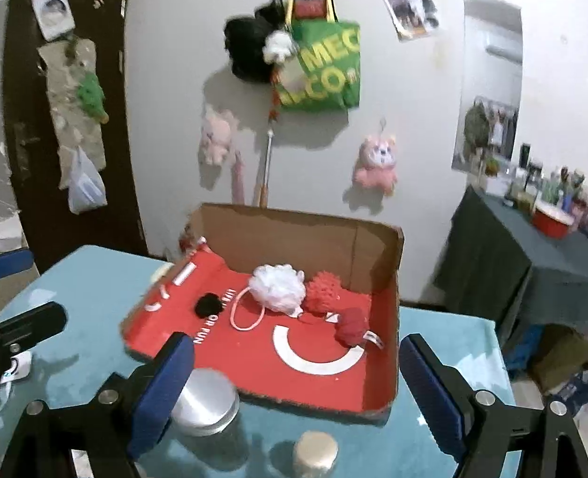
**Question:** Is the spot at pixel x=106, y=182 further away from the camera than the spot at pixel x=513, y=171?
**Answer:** Yes.

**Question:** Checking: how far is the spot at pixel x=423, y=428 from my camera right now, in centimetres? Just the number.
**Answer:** 26.6

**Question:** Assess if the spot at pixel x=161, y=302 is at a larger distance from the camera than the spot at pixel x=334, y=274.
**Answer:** No.

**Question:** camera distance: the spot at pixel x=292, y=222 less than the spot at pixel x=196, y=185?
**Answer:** Yes.

